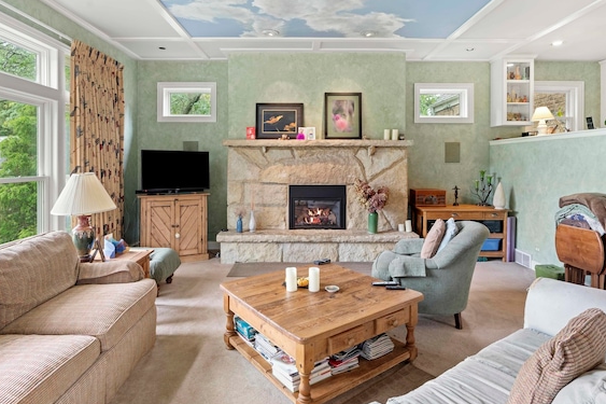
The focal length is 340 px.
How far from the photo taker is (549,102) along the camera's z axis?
17.8ft

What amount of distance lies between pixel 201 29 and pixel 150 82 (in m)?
1.69

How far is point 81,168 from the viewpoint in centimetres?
364

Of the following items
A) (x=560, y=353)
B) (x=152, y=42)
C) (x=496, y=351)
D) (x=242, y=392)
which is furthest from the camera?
(x=152, y=42)

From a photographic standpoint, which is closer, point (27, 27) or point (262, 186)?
point (27, 27)

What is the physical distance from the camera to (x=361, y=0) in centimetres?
331

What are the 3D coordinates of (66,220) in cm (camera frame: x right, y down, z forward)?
(-266, 20, 380)

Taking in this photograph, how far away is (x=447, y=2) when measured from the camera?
3397 millimetres

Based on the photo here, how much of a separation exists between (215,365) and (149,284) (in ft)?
2.45

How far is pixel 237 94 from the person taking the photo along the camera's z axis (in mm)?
4858

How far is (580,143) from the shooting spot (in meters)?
3.61

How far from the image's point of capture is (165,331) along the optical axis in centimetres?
277

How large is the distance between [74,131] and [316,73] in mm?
3114

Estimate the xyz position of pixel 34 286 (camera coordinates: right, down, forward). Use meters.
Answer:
(-1.62, 0.51, 2.05)

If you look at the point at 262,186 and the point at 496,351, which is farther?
the point at 262,186

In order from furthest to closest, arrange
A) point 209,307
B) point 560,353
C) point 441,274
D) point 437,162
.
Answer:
point 437,162 → point 209,307 → point 441,274 → point 560,353

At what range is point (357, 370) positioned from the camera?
207cm

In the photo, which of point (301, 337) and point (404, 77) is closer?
point (301, 337)

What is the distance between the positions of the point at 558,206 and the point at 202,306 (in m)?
4.02

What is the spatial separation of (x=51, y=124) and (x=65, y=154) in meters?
0.33

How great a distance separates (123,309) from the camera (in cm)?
207

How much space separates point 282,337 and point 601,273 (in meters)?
2.98

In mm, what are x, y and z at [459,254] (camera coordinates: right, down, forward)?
(1204, 406, 2669)
